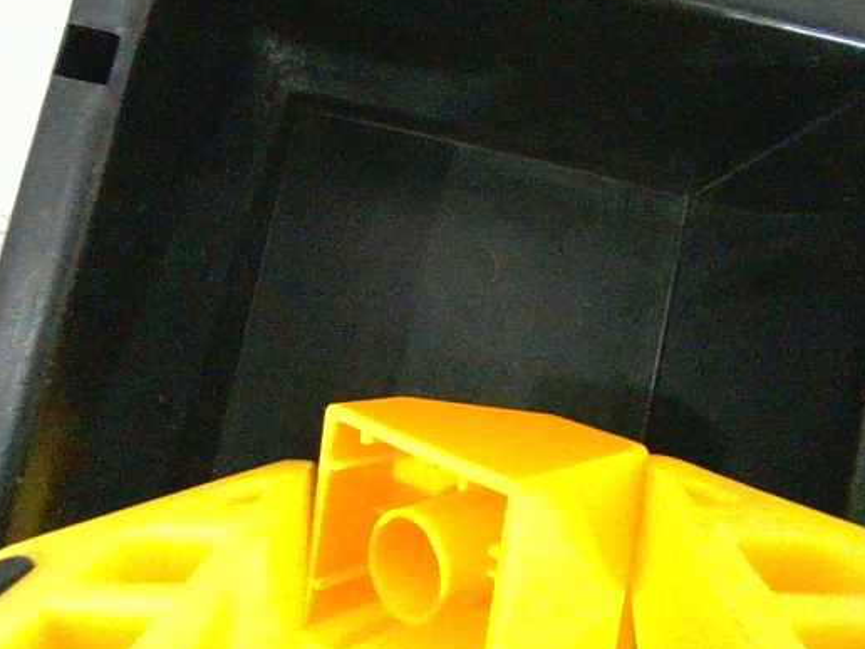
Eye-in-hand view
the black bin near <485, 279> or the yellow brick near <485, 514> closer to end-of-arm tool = yellow brick
